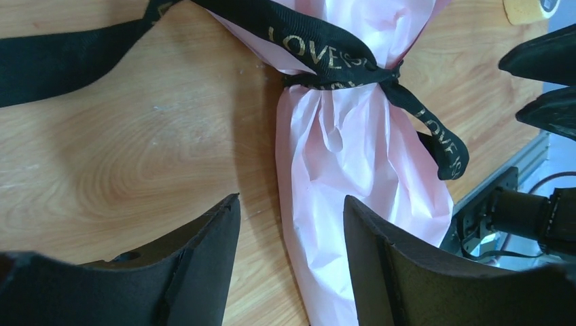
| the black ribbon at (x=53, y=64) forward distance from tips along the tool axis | 1.2 in |
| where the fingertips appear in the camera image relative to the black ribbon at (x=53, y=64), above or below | below |
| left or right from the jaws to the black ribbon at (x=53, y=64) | left |
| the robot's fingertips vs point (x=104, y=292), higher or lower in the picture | higher |
